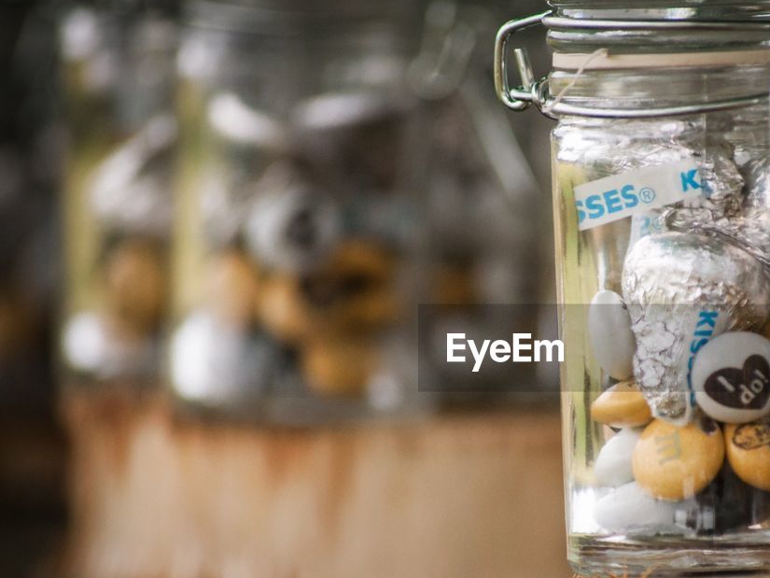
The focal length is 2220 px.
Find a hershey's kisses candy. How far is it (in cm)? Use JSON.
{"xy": [687, 309], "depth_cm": 30.5}
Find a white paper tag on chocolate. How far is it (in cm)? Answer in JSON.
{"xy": [636, 192], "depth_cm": 31.2}
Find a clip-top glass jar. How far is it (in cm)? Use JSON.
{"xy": [695, 284], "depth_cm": 30.5}
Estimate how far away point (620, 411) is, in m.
0.313
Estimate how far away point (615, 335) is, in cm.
31.2
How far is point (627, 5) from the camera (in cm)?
31.2
